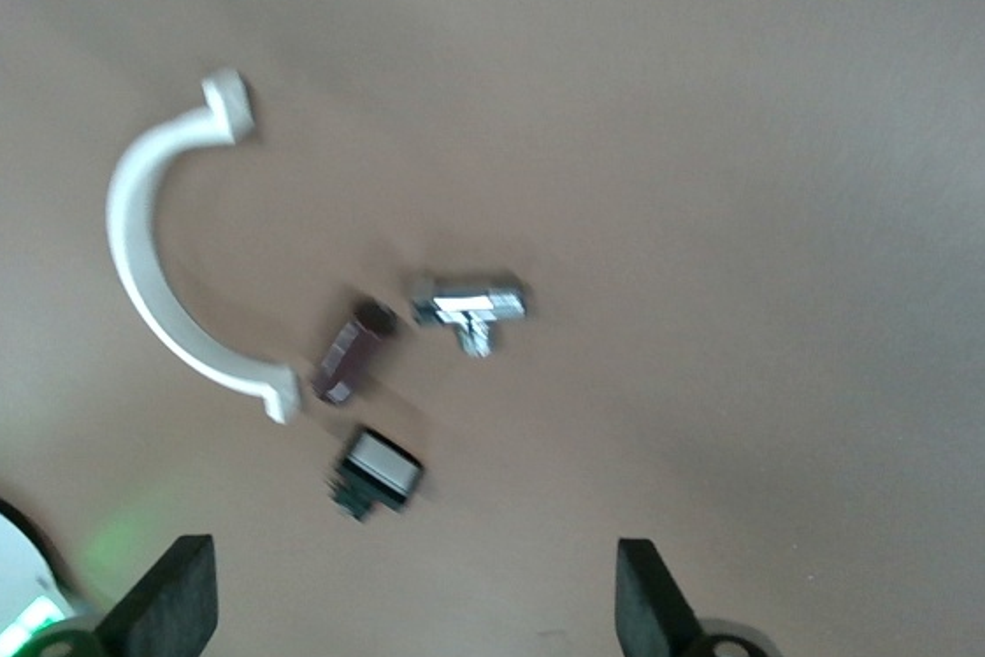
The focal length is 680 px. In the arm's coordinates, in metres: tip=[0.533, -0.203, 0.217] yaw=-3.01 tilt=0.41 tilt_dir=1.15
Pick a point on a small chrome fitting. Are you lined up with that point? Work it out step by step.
Small chrome fitting: pixel (469, 306)
Going straight down, the gripper lands at: (528, 263)
Error right in the picture: about -0.028 m
Error up in the picture: about -0.020 m
Picture right, in the arm's axes = (cos(yaw), sin(yaw)) = (cos(-3.01), sin(-3.01)) = (-0.991, -0.131)
Picture up, in the arm's axes = (-sin(yaw), cos(yaw)) = (0.131, -0.991)
Move = error right * picture right + error up * picture up = -0.028 * (-0.991, -0.131) + (-0.020) * (0.131, -0.991) = (0.025, 0.023) m
Goal = tip + move = (0.533, -0.203) + (0.025, 0.023) = (0.558, -0.180) m
Distance to move = sqrt(0.025^2 + 0.023^2) = 0.034 m
Lined up (within 0.02 m)? 0.034 >= 0.02, so no
